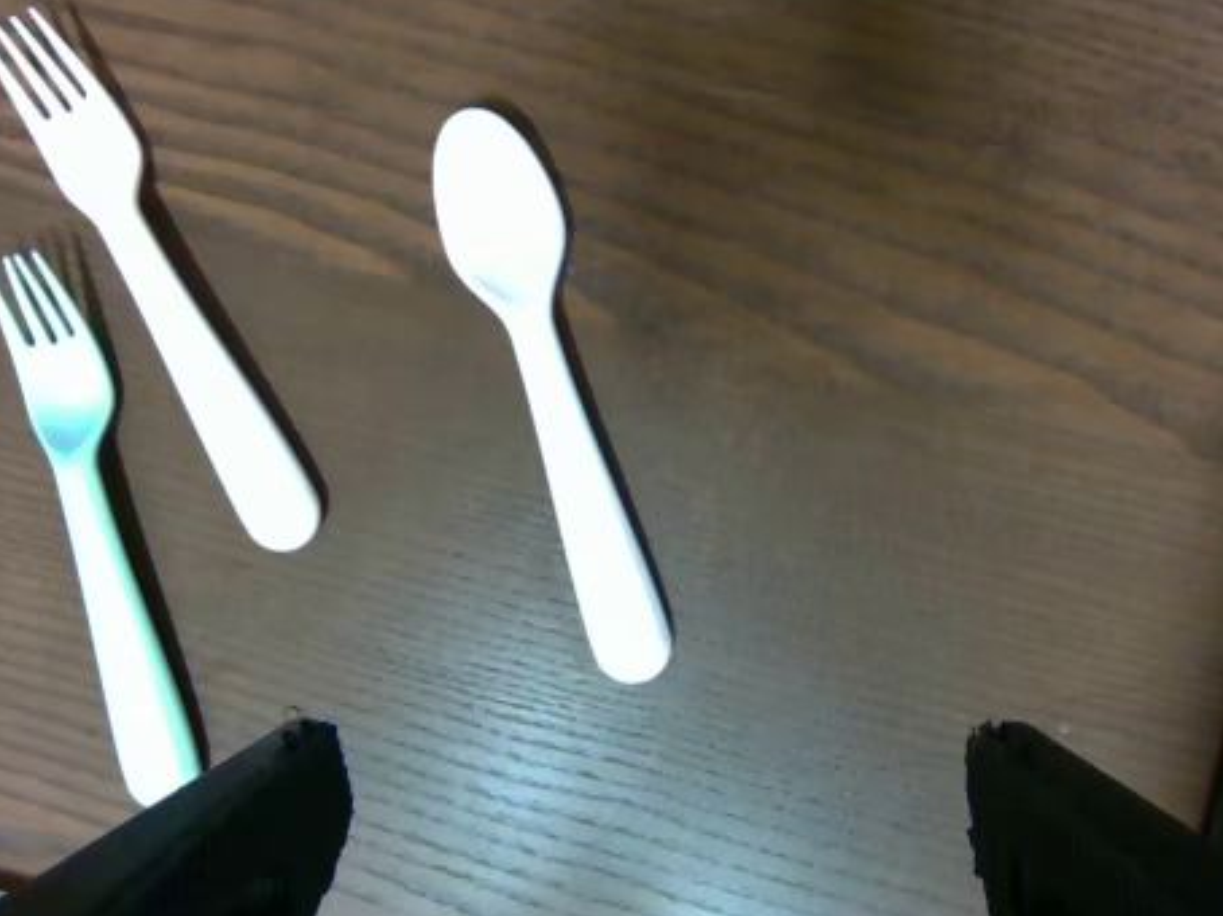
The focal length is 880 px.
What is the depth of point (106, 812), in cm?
25.8
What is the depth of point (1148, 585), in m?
0.244
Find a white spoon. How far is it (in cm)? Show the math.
Pixel: (499, 211)
Edge pixels: (465, 112), (653, 677)
Size in the image = sqrt((653 - 465)**2 + (677 - 112)**2) = 595 px
True size ~ 16.2 cm
Distance from the camera = focal length * true size / size in the image = 880 * 16.2 / 595 = 24.0 cm
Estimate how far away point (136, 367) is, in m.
0.249
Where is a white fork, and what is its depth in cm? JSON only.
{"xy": [68, 111], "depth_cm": 24.2}
